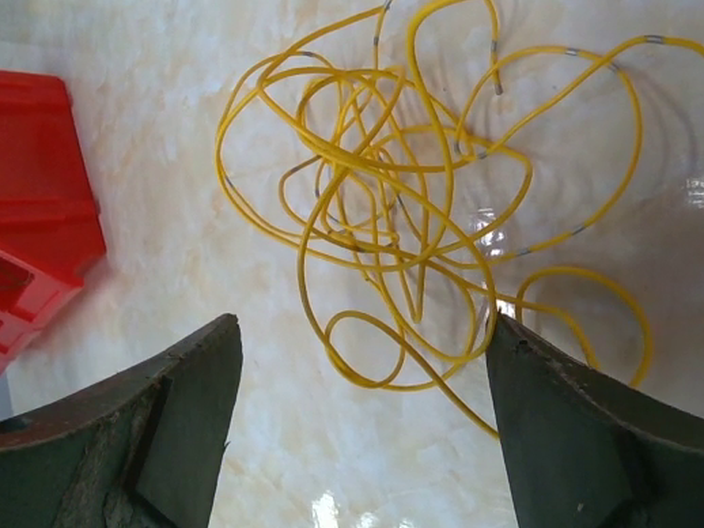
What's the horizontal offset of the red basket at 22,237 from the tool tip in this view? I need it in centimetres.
left 22.6 centimetres
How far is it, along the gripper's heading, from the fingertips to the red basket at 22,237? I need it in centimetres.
14.7 centimetres
